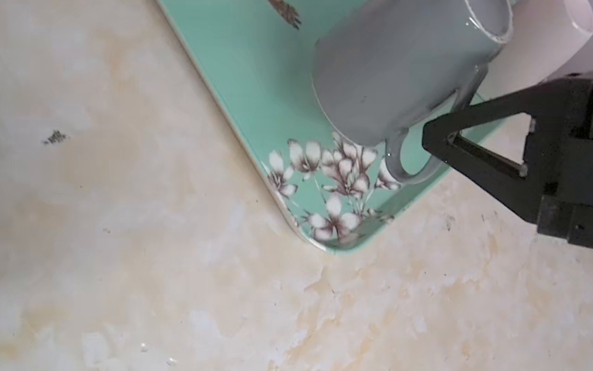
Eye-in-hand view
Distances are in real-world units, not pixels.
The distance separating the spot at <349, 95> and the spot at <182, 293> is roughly 159 millimeters.
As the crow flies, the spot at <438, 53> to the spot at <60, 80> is 224 millimeters.
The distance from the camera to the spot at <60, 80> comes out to 290 millimeters.
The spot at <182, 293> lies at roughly 283 millimeters from the camera.
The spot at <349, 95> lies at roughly 312 millimeters from the camera.
